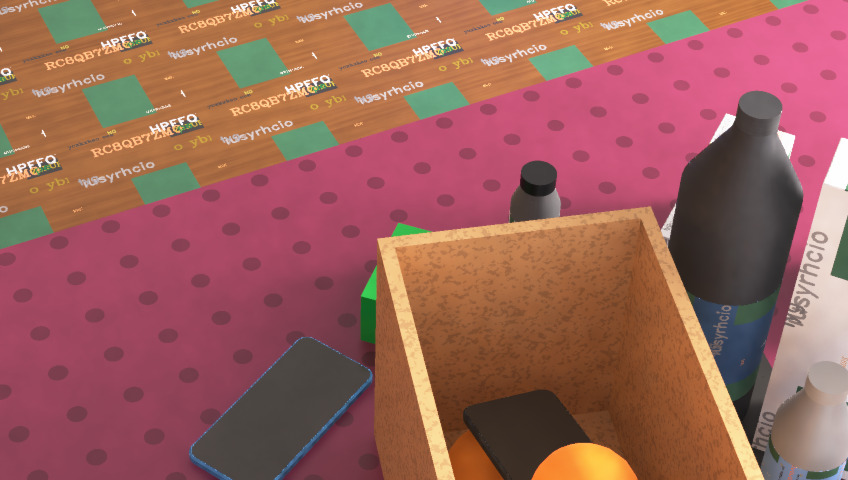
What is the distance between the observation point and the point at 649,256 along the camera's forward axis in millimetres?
1205

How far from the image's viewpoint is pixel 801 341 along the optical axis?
1251mm

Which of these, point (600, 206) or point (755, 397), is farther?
point (600, 206)

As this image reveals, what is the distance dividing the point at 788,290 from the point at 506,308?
0.34 m

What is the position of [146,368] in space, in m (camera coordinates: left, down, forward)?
(0.227, 0.105, 1.390)

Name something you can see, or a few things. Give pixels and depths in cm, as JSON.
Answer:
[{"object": "phone", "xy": [282, 414], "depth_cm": 135.0}]

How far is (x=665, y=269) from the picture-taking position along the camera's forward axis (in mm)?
1180

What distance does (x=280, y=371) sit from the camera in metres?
1.38

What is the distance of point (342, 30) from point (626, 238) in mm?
1588

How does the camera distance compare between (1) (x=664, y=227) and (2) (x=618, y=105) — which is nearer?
(1) (x=664, y=227)

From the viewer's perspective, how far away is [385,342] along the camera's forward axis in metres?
1.21

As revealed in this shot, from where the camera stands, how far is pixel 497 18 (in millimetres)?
2789

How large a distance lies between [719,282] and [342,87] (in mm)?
1487

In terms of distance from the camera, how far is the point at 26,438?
133.5 centimetres

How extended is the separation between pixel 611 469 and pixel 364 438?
0.990ft

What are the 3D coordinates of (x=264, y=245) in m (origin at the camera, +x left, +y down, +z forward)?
(0.140, 0.005, 1.493)

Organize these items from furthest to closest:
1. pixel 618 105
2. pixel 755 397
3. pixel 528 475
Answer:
pixel 618 105
pixel 755 397
pixel 528 475

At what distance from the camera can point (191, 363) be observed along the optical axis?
1.40 m
